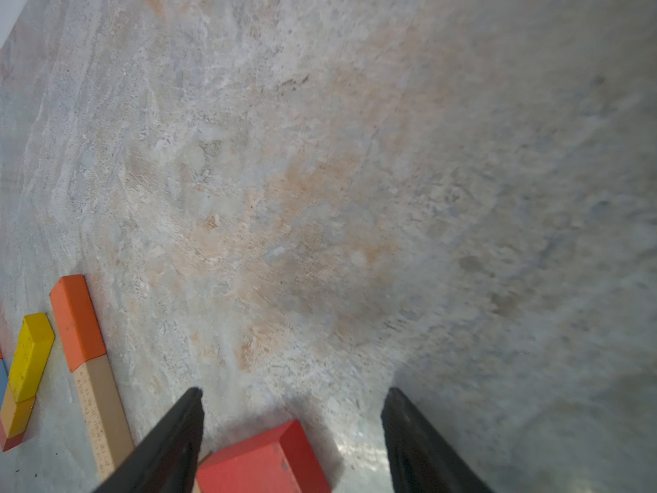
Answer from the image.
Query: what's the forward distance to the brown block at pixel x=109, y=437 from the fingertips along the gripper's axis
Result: Something like 0.045m.
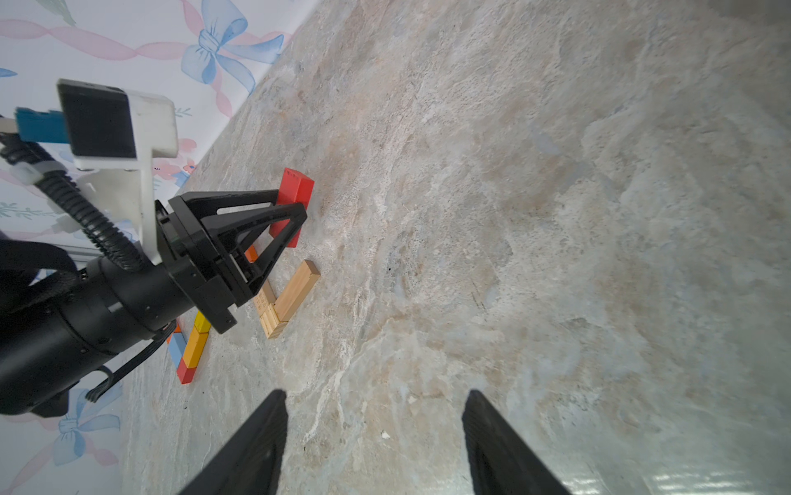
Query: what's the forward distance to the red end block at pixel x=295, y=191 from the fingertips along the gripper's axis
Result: Something like 0.171m.
